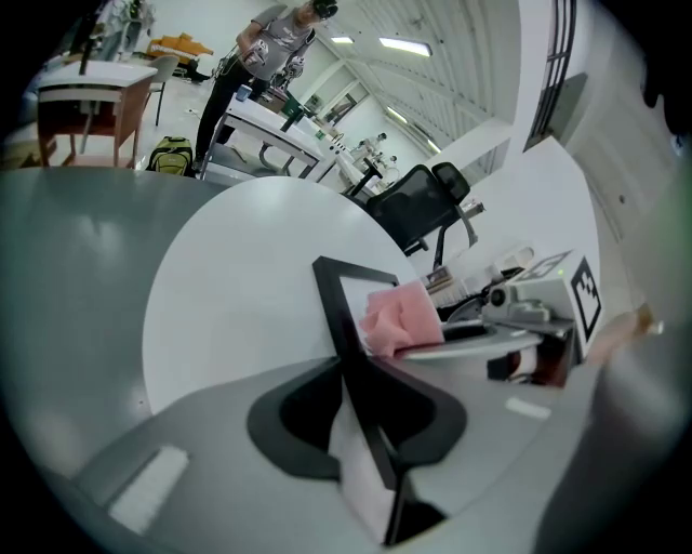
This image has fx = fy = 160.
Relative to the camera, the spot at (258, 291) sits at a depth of 3.9 in.
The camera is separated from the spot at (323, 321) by 5.0 in.
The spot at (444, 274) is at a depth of 71.5 in.
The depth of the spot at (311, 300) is 5.1 in.
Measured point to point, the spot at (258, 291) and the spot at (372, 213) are 50.9 in apart.
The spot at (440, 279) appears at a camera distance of 72.0 in.
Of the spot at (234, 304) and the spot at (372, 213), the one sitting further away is the spot at (372, 213).
